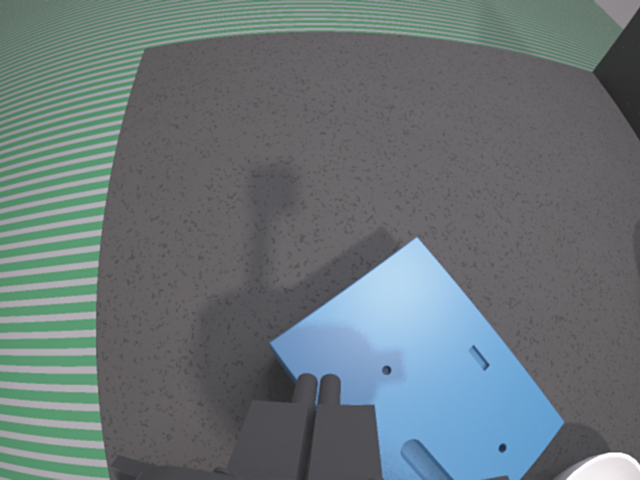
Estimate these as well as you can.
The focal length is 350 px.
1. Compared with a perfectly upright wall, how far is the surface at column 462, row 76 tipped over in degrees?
~90 degrees.
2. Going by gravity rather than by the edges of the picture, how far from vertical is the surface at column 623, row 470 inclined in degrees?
~21 degrees.
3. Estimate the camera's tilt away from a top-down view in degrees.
~25 degrees.
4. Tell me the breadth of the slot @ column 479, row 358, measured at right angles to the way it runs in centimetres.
~0.5 cm.
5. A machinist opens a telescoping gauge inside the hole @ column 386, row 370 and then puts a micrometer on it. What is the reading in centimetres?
~0.5 cm.
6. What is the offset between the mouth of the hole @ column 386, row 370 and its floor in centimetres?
~0.5 cm.
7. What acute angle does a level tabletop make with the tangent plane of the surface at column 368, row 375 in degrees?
~0 degrees.
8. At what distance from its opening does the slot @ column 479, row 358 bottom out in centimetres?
~0.4 cm.
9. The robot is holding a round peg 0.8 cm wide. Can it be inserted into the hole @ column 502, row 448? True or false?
False.
